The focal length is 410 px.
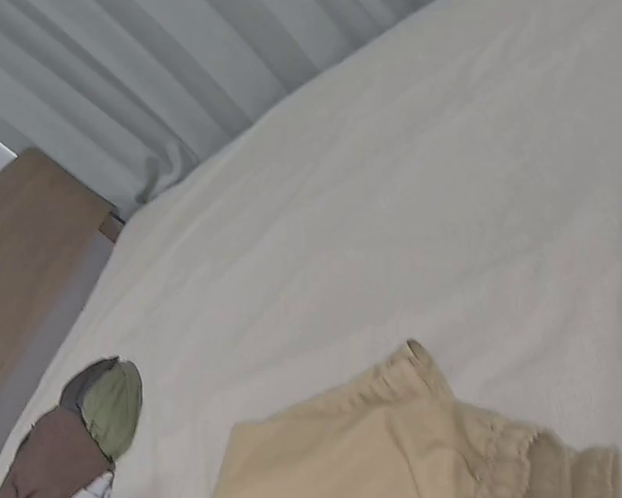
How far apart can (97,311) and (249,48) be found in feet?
2.78

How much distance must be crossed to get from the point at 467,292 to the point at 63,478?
0.51 m

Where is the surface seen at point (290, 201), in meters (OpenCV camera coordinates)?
(-0.030, -0.074, 0.651)

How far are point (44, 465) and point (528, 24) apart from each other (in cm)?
96.8

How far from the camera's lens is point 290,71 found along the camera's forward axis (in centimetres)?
117.7

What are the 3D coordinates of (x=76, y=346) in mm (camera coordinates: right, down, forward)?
(-549, 220, 837)

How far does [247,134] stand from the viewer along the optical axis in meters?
1.16

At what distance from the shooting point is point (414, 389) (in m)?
0.28

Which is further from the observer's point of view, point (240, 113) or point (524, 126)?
point (240, 113)

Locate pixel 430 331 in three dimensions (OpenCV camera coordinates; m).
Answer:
(0.094, 0.061, 0.317)

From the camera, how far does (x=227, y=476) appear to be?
0.29 metres

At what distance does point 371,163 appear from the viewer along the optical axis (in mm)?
575

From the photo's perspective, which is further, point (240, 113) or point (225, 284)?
point (240, 113)

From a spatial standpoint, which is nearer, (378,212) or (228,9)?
(378,212)

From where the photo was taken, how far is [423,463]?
21.3 cm

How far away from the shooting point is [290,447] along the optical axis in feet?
0.93

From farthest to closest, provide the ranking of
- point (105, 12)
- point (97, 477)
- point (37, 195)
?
point (37, 195) → point (105, 12) → point (97, 477)

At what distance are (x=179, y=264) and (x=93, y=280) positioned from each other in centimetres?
63.5

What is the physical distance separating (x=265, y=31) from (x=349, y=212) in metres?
0.82

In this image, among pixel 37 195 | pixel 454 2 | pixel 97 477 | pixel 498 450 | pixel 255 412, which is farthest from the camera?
pixel 37 195

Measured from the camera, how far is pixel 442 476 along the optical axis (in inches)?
7.96

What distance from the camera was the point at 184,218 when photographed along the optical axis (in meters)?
0.97

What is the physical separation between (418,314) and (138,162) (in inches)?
48.19
